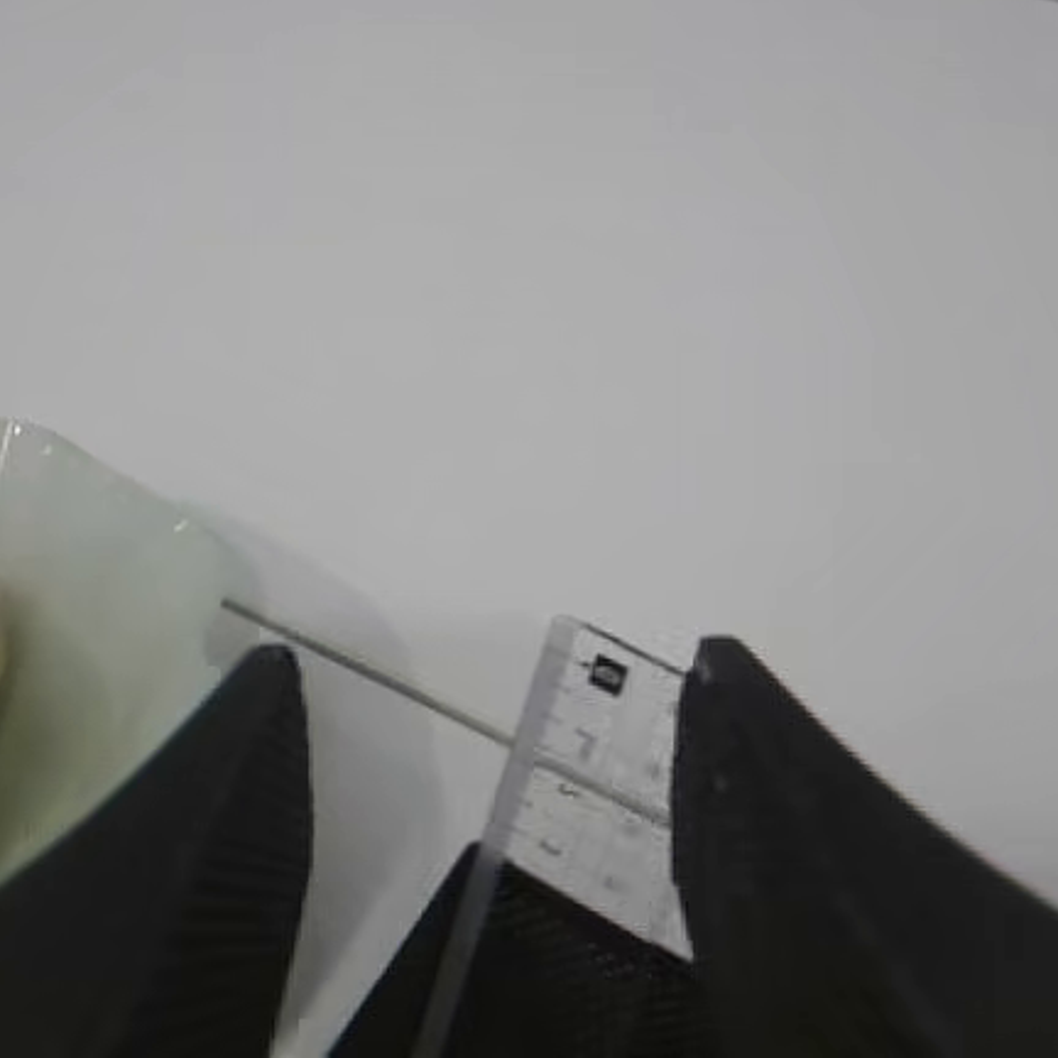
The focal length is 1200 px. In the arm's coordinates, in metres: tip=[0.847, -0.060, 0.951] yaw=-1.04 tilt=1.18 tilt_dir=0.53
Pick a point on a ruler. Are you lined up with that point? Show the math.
Ruler: pixel (593, 775)
Going straight down, the gripper lands at: (473, 1034)
Error right in the picture ~ 0.016 m
Error up in the picture ~ 0.016 m
Picture right, in the arm's axes = (cos(yaw), sin(yaw)) = (cos(-1.04), sin(-1.04)) = (0.506, -0.862)
Picture up, in the arm's axes = (-sin(yaw), cos(yaw)) = (0.862, 0.506)
Move = error right * picture right + error up * picture up = 0.016 * (0.506, -0.862) + 0.016 * (0.862, 0.506) = (0.022, -0.006) m
Target = tip + move = (0.847, -0.060) + (0.022, -0.006) = (0.869, -0.066) m
Length of the move = sqrt(0.022**2 + (-0.006)**2) = 0.023 m
Lined up (within 0.02 m)? 0.023 >= 0.02, so no
